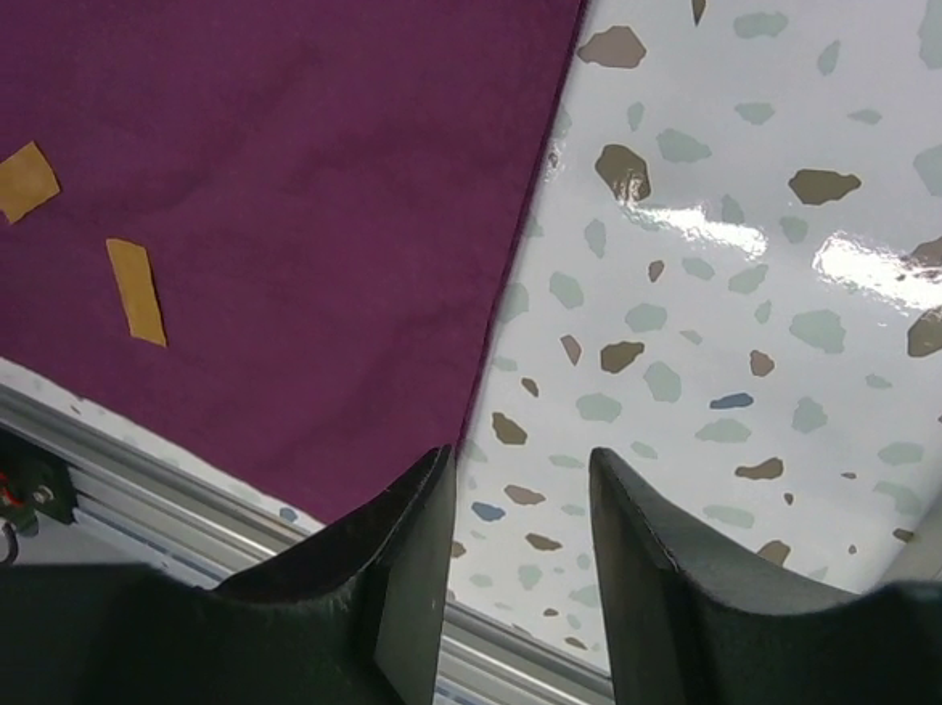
The small orange-brown strip seen at (131, 262) within 10 cm of the fingers' ends?
No.

Question for the scene: gripper goes 30 cm ahead in its facing direction — is the cloth seen at (315, 158) still beyond it?
No.

What's the sideways correction so the jaws line up with the cloth seen at (315, 158)? Give it in centimeters.
Left 8.1 cm.

